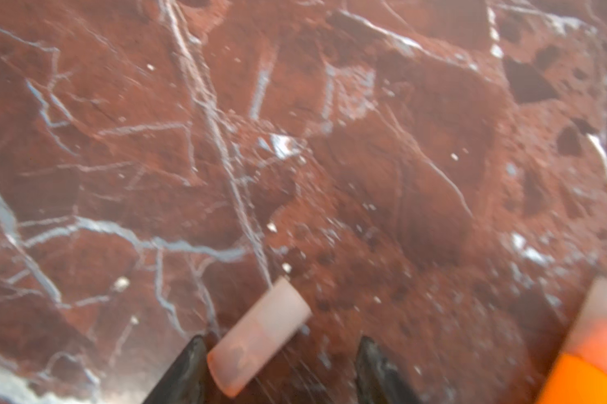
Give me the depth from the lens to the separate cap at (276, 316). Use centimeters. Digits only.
10
